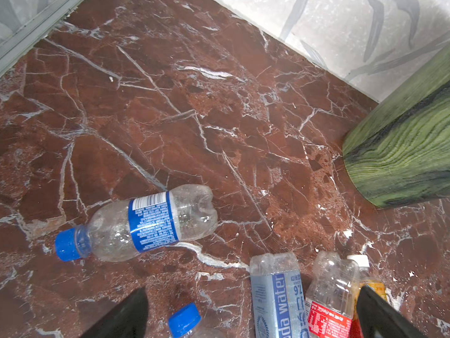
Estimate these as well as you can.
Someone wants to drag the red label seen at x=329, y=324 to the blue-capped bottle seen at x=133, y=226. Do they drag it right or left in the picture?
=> left
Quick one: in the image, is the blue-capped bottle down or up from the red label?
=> up
